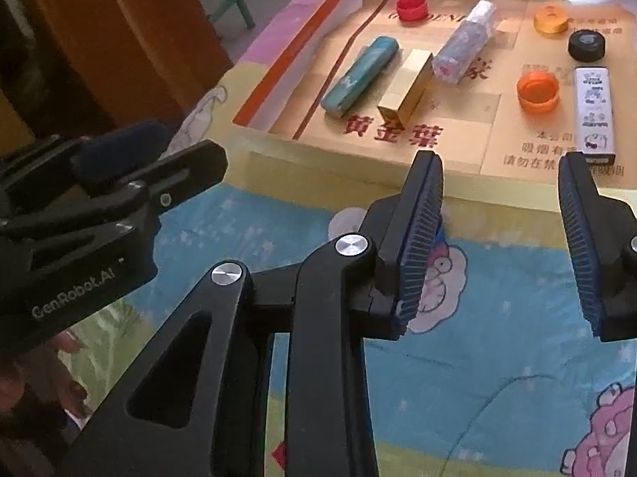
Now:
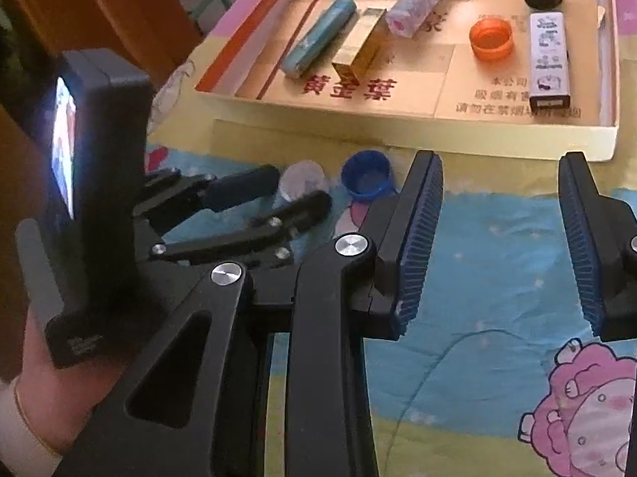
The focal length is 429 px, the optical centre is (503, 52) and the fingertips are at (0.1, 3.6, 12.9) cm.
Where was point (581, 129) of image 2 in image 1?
[628, 191]
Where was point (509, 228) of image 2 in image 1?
[556, 281]
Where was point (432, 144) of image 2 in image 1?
[479, 195]
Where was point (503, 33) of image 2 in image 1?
[550, 87]
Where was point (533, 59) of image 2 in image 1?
[580, 116]
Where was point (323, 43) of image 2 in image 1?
[365, 83]
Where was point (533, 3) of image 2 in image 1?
[577, 55]
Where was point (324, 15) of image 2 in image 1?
[365, 53]
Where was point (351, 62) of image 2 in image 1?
[397, 107]
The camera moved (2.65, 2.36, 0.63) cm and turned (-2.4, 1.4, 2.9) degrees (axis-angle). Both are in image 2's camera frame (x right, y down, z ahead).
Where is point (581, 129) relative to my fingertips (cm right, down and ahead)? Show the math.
Same point in image 1: (628, 191)
Lens distortion: too large to triangulate
Depth ≈ 21.0 cm
Right of the camera ≈ 3.9 cm
Down from the camera ≈ 3.9 cm
Offset = (right, down, depth) - fingertips = (3.9, 3.9, 21.0) - (0.1, 3.6, 12.9) = (3.8, 0.3, 8.1) cm
Between the fingers? no
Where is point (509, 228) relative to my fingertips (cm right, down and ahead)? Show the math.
Same point in image 1: (556, 281)
Lens distortion: too large to triangulate
Depth ≈ 20.6 cm
Right of the camera ≈ 0.3 cm
Down from the camera ≈ 9.0 cm
Offset = (right, down, depth) - fingertips = (0.3, 9.0, 20.6) - (0.1, 3.6, 12.9) = (0.2, 5.4, 7.7) cm
Between the fingers? no
